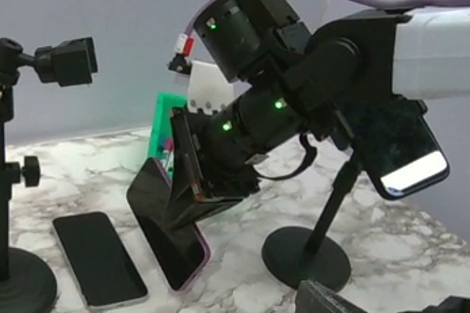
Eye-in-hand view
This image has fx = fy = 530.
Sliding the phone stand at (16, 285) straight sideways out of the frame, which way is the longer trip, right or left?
right
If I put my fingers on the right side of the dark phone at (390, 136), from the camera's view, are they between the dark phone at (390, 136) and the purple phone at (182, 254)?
no
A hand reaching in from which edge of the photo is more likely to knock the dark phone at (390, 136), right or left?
right
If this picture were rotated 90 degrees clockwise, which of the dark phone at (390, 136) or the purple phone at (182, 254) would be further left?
the purple phone
